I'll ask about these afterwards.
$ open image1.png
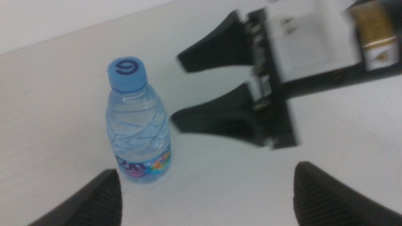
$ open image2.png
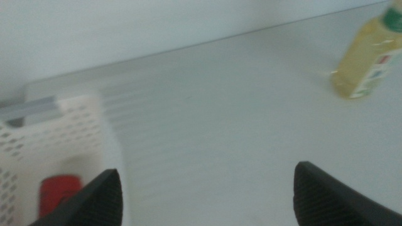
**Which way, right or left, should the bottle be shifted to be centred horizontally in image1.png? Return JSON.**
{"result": "right"}

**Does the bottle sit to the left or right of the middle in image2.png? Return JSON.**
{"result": "right"}

